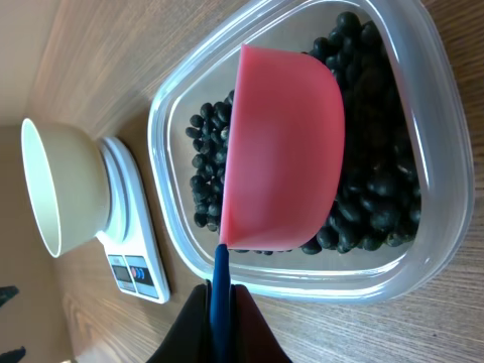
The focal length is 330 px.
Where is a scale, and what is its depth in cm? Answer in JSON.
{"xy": [127, 237], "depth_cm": 40.5}
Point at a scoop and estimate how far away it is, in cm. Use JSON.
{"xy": [286, 127], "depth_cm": 10.3}
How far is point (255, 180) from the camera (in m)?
0.103
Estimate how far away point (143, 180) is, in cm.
39.6
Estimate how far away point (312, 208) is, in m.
0.108
